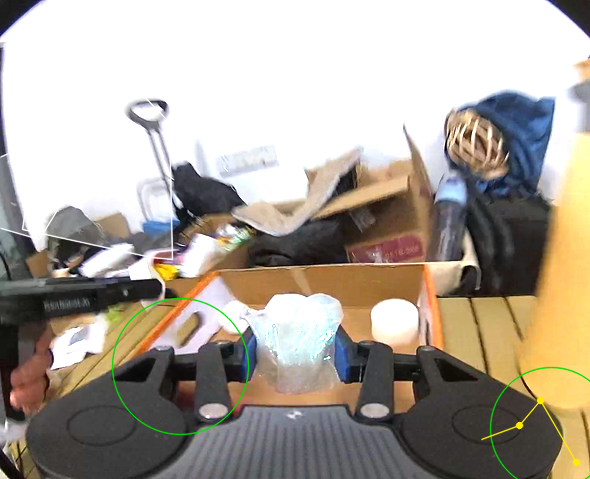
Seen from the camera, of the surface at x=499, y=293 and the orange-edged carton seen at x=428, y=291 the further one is the surface at x=499, y=293.
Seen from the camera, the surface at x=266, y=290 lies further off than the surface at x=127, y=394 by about 37.3 centimeters.
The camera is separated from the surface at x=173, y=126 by 96.4 centimeters.
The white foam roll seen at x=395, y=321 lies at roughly 30.4 centimeters from the camera.
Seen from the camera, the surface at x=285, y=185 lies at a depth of 96.9 centimeters.
